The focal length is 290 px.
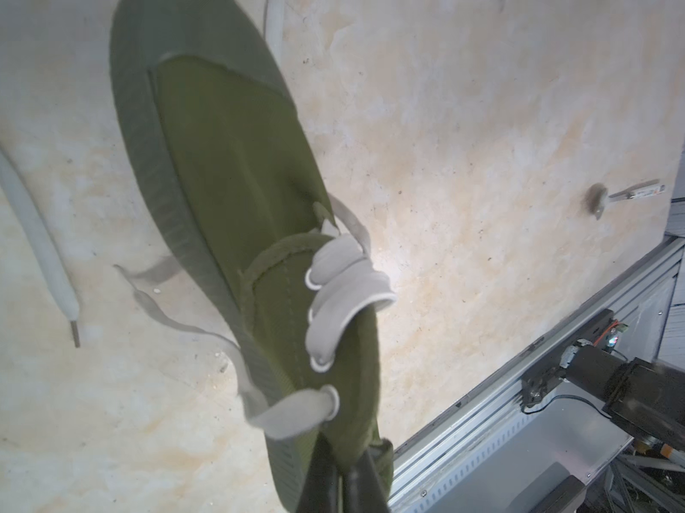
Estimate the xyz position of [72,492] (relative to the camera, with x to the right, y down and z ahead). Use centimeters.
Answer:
(-20.0, 16.4, 19.7)

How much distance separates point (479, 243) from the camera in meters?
0.309

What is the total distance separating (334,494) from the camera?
0.204 feet

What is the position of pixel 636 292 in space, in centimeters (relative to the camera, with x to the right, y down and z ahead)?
(47.9, 5.6, 48.5)

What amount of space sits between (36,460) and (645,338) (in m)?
0.881

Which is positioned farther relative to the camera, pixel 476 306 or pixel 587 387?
pixel 587 387

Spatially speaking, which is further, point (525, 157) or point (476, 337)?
point (476, 337)

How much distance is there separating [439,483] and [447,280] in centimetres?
29.5

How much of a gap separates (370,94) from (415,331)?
213mm

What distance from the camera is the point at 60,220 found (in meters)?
0.158

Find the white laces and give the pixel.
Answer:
(338, 284)

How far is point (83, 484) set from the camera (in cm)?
19.9

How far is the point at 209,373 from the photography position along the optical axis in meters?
0.219

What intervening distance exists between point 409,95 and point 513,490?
0.645m

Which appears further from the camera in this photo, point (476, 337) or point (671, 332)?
point (671, 332)

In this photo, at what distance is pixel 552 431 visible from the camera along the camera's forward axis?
0.514 metres

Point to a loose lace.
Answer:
[23, 208]

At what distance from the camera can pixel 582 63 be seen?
301 millimetres

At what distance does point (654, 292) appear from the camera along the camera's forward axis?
51.4cm
